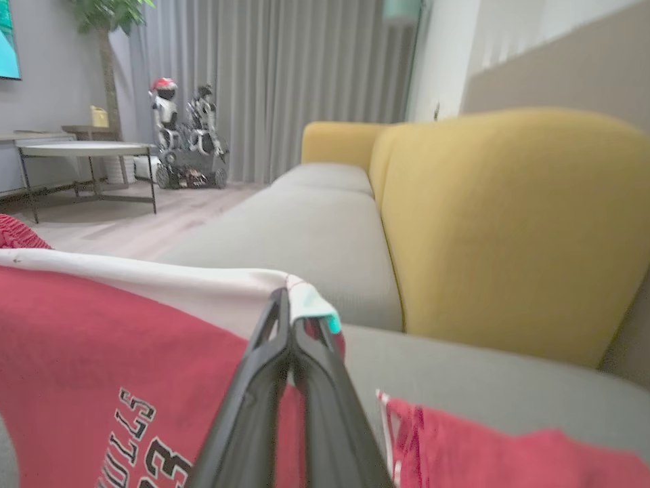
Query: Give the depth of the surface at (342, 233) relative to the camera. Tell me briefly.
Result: In this image, the depth of the surface at (342, 233) is roughly 94.6cm.
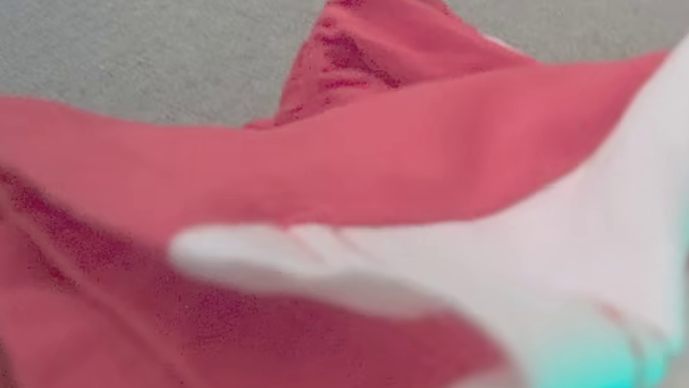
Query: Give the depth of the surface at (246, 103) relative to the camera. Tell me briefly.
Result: In this image, the depth of the surface at (246, 103) is roughly 21.9cm.
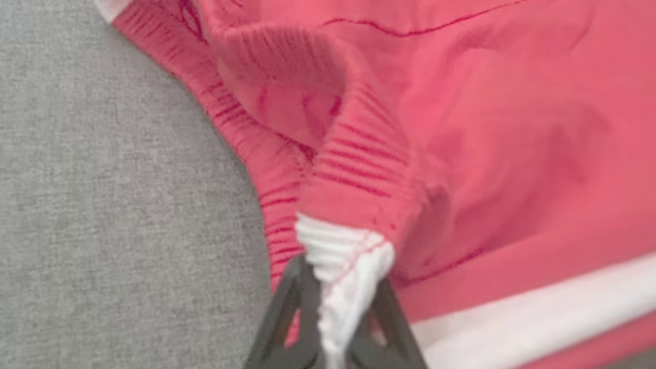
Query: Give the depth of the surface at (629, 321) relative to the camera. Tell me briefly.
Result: In this image, the depth of the surface at (629, 321) is roughly 11.1cm.
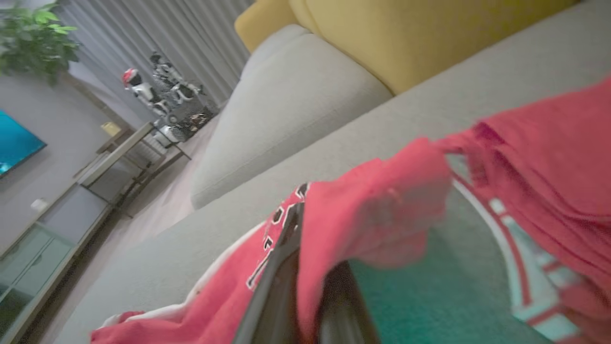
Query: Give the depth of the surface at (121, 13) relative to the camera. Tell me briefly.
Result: In this image, the depth of the surface at (121, 13) is roughly 279.3cm.
